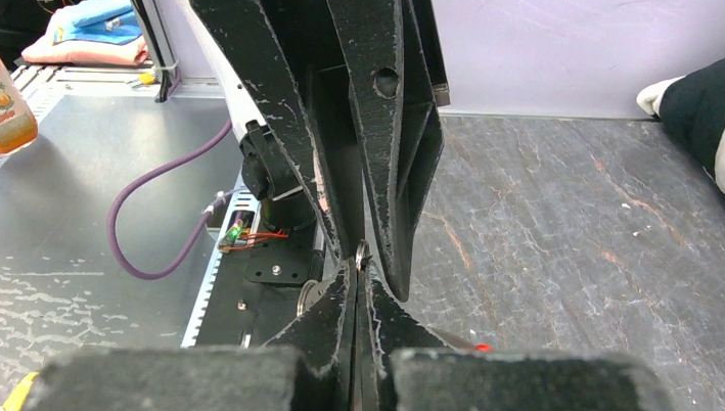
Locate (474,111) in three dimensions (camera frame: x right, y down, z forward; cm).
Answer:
(17.9, -14.8, 70.7)

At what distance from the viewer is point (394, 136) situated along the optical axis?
14.8cm

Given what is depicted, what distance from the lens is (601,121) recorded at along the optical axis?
69.2cm

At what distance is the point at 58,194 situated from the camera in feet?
1.889

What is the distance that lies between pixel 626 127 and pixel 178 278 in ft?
2.203

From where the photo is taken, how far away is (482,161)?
2.059ft

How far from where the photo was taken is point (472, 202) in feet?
1.875

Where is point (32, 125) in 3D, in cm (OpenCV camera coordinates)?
(-47.2, -11.4, 63.0)

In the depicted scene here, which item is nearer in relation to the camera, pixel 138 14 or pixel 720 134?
pixel 720 134

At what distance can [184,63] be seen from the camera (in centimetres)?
74.2

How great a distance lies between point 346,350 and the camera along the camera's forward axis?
3.03 inches

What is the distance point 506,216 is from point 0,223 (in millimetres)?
630

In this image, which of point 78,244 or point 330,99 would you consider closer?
point 330,99

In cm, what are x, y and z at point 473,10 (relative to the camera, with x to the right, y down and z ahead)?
(16.6, -29.0, 66.4)

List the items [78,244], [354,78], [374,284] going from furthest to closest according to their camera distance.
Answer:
1. [78,244]
2. [354,78]
3. [374,284]

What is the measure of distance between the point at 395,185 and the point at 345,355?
9.0 cm

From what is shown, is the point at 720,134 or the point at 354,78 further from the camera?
the point at 720,134

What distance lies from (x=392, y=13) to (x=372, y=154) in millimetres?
44

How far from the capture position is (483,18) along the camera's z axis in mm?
672

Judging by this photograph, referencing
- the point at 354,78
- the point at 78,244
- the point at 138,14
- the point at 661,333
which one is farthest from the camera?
the point at 138,14

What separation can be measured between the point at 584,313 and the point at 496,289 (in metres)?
0.093

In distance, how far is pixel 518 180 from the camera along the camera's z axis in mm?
599

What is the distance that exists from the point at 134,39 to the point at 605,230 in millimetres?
830
